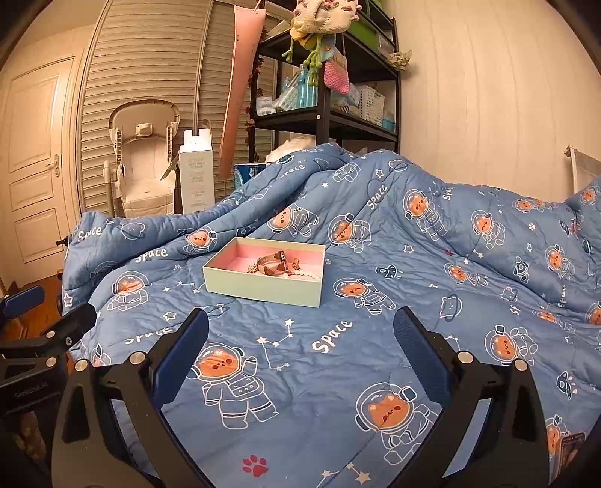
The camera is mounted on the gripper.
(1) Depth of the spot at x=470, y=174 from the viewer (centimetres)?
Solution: The estimated depth of the spot at x=470, y=174 from the camera is 103 cm.
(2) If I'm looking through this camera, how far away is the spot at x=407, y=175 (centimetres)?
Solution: Measured from the camera, the spot at x=407, y=175 is 52 cm away.
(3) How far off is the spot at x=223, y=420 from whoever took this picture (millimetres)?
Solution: From where the picture was taken, the spot at x=223, y=420 is about 160 mm away.
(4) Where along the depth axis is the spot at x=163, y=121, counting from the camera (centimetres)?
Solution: From the lens, the spot at x=163, y=121 is about 113 cm away.
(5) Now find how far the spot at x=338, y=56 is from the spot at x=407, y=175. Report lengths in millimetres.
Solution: Measured point to point, the spot at x=407, y=175 and the spot at x=338, y=56 are 597 mm apart.
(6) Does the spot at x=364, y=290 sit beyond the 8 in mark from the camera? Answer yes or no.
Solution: yes
